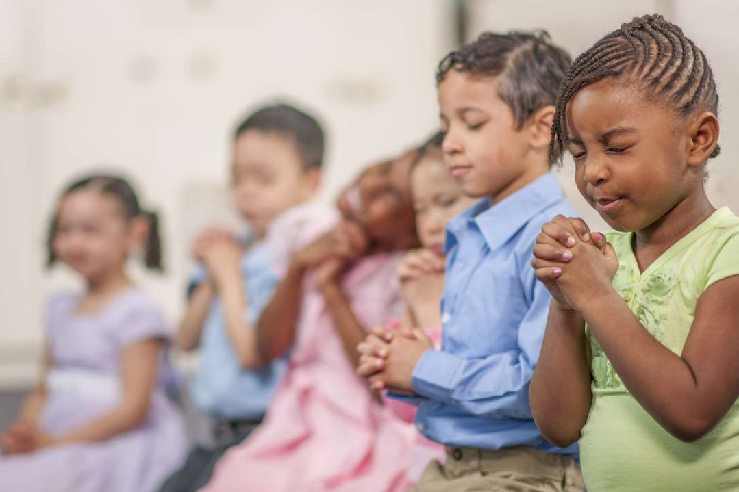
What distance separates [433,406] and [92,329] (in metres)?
1.93

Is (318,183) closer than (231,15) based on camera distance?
Yes

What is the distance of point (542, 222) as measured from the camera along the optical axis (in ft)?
9.40

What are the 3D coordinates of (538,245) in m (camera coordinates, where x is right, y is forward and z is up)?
(0.14, 2.24, 0.00)

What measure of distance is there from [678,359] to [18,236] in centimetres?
630

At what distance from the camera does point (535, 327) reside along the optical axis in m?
2.73

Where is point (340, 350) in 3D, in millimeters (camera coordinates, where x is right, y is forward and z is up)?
(-44, 4096, -158)

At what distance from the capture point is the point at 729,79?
887 cm

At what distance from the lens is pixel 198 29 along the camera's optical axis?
8.62 metres

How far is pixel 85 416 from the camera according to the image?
4.73 metres

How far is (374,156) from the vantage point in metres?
8.88

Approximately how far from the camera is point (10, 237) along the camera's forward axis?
27.2 feet

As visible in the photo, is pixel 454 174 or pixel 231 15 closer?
pixel 454 174

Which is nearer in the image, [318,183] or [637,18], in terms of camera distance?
[637,18]

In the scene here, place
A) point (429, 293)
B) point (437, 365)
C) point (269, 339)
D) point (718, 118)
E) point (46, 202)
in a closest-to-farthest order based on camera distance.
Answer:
point (718, 118) → point (437, 365) → point (429, 293) → point (269, 339) → point (46, 202)

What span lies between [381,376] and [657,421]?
76 centimetres

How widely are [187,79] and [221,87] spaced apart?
0.12 meters

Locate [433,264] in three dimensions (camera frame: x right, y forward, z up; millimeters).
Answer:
(77, 3291, -22)

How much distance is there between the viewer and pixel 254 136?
4.44m

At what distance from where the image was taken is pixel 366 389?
4.04 m

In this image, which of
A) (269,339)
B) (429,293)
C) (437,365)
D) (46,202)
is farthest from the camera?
(46,202)

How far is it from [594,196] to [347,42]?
259 inches

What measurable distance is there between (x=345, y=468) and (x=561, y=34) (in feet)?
16.8
